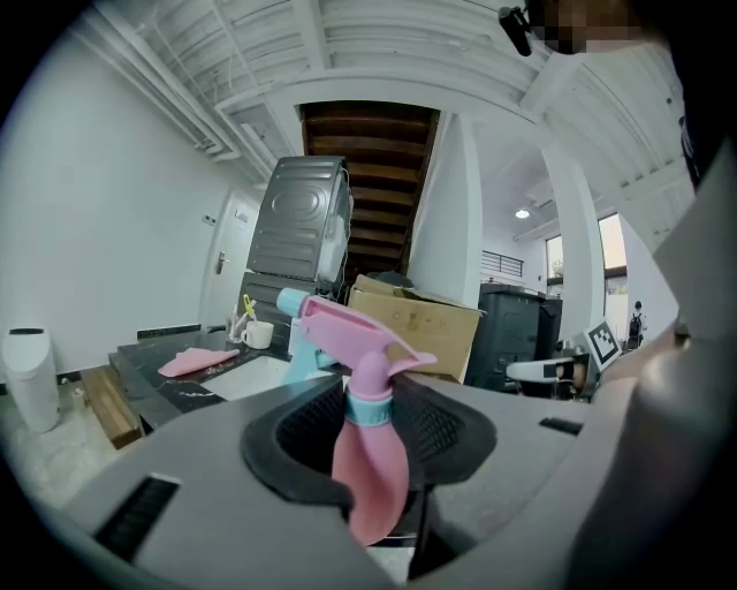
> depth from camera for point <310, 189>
0.962 metres, roughly.
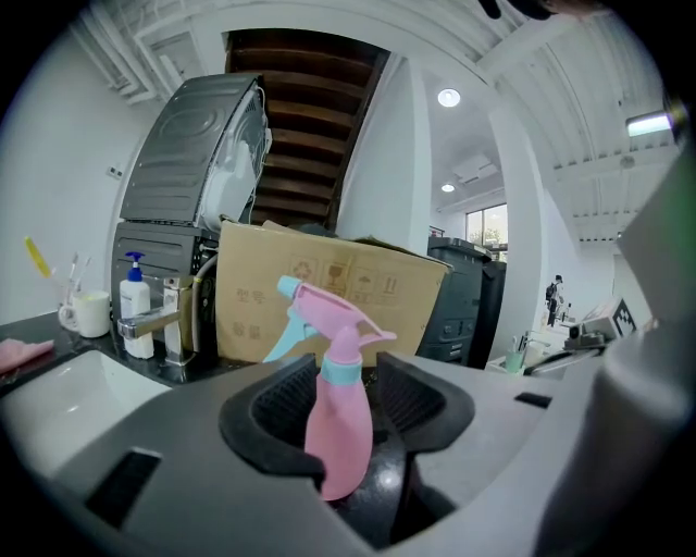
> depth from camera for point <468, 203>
5.346 metres, roughly.
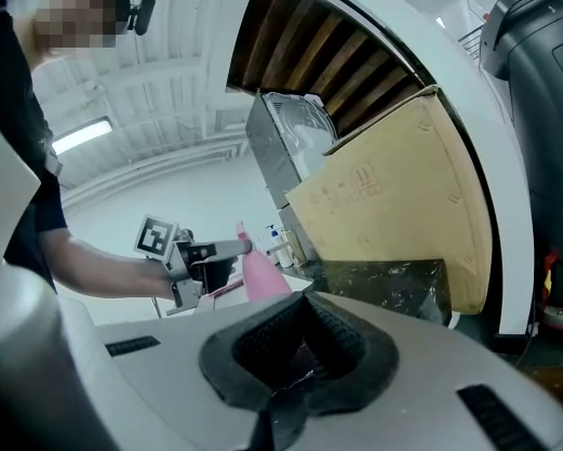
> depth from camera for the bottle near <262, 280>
0.291 metres, roughly.
